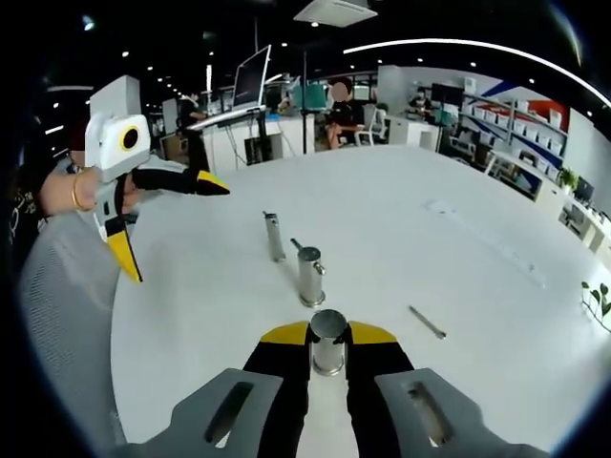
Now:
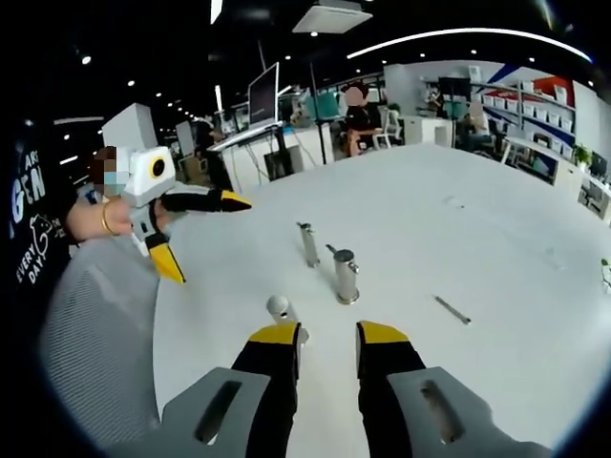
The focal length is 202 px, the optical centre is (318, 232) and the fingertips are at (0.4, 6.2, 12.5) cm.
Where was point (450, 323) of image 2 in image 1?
[424, 335]
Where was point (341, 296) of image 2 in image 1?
[304, 297]
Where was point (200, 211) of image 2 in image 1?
[173, 191]
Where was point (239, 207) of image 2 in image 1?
[215, 191]
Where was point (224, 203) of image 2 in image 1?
[200, 185]
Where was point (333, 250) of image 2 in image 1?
[298, 246]
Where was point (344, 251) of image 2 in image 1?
[309, 249]
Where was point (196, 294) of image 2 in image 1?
[157, 285]
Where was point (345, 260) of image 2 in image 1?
[310, 260]
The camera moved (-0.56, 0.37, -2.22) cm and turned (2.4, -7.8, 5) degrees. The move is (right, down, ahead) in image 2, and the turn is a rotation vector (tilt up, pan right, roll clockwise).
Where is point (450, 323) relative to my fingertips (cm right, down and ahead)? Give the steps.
Same point in image 1: (424, 335)
Lens distortion: too large to triangulate
Depth by eye ~ 16.3 cm
Right of the camera ~ 13.8 cm
Down from the camera ~ 9.5 cm
Offset = (right, down, depth) - fingertips = (13.8, 9.5, 16.3) - (0.4, 6.2, 12.5) = (13.4, 3.3, 3.8) cm
Would closing now pinch that exact spot? no
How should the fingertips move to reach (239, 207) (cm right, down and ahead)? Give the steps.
Same point in image 1: (215, 191)
Lens distortion: too large to triangulate
Depth by eye ~ 27.3 cm
Right of the camera ~ -11.5 cm
Down from the camera ~ -3.6 cm
Offset = (right, down, depth) - fingertips = (-11.5, -3.6, 27.3) - (0.4, 6.2, 12.5) = (-11.9, -9.8, 14.8) cm
Would closing now pinch that exact spot? no
